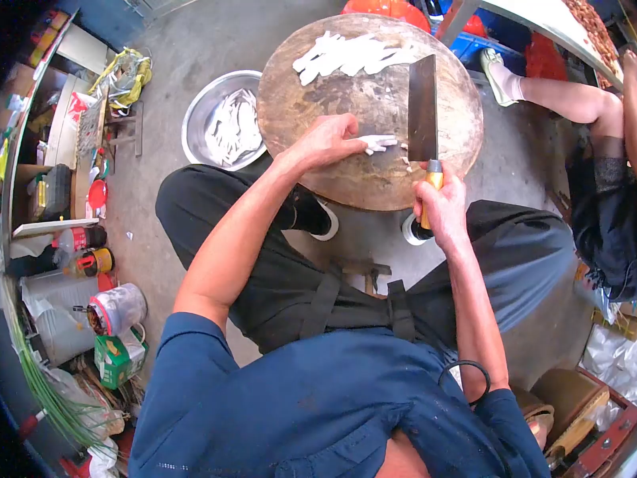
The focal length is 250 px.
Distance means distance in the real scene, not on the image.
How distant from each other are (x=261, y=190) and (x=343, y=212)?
0.501 metres

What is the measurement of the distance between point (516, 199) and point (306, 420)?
972 mm

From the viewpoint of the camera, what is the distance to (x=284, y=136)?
40.9cm

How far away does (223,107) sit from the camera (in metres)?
0.711

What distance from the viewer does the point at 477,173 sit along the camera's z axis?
712mm

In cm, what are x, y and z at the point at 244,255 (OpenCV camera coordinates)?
(-9.2, 1.9, 29.4)

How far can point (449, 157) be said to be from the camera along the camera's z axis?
1.307 feet

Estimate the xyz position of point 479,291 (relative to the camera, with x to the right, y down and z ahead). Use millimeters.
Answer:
(217, 71, 273)

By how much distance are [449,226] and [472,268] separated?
0.217 ft

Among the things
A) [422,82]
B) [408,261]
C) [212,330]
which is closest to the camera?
[212,330]

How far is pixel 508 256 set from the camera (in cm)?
29.0

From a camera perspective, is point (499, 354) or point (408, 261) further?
point (408, 261)

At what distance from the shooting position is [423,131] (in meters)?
0.318

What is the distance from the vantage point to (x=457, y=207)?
0.281m

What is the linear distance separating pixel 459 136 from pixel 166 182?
51.7cm

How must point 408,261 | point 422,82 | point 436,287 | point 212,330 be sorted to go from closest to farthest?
point 212,330 < point 422,82 < point 436,287 < point 408,261

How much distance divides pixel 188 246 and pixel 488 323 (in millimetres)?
425

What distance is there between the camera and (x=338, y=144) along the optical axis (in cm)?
32.5

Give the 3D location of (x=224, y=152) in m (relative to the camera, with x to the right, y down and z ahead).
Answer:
(-0.322, -0.291, 0.745)

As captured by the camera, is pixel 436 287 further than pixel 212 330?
Yes

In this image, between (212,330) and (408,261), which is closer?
(212,330)

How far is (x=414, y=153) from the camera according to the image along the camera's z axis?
354 mm

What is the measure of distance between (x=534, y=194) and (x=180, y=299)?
3.747ft
